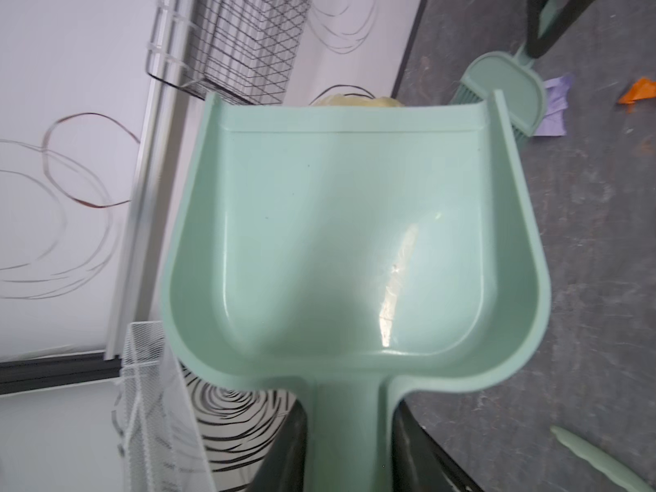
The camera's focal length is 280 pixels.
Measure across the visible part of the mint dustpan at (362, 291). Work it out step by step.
Real size ≈ 13.5 cm
Edges: (162, 294), (549, 290)
Size in the image = √((549 − 162)² + (294 − 290)²) = 387 px
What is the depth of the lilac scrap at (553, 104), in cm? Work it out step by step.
Real size ≈ 8.0 cm
Edges: (550, 136), (557, 77)
Size in the image = √((557 − 550)² + (136 − 77)²) = 59 px
Distance = focal length × real size ÷ size in the image = 280 × 8.0 ÷ 59 = 38.0 cm
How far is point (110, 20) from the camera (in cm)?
35.2
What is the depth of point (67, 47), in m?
0.339
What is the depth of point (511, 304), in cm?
10.7
